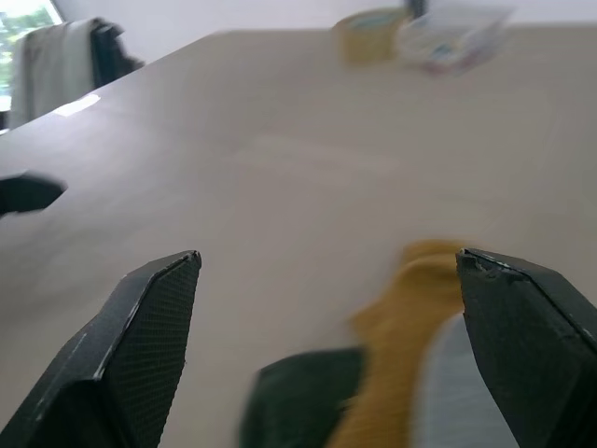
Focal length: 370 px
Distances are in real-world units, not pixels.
**Question:** Say how far pixel column 100, row 335 is from pixel column 487, row 302. A rough figure will do.
**Answer:** 3 inches

**Question:** Find the difference in distance from the camera, pixel column 309, row 390 versus pixel column 100, row 335.
A: 8 inches
B: 5 inches
C: 14 inches
D: 24 inches
**Answer:** B

**Question:** Kindly provide the distance between pixel column 589, row 357 and pixel column 340, row 364.
A: 6 inches
B: 9 inches
**Answer:** A

**Question:** Find out if pixel column 340, row 364 is farther than 10 inches from the camera
A: Yes
B: No
**Answer:** B

**Question:** Could you estimate how much farther pixel column 257, row 364 is from the camera than pixel column 176, row 353?
A: 9 inches
B: 3 inches
C: 5 inches
D: 2 inches
**Answer:** C

**Question:** i need the depth for pixel column 589, row 357
A rough figure will do.
**Answer:** 2 inches

**Question:** Work out how far pixel column 176, row 353 is from pixel column 309, row 390.
A: 21 inches
B: 10 inches
C: 5 inches
**Answer:** C

**Question:** Find the distance between pixel column 487, row 302 and the camera.
A: 1 inch
B: 3 inches
C: 2 inches
**Answer:** B

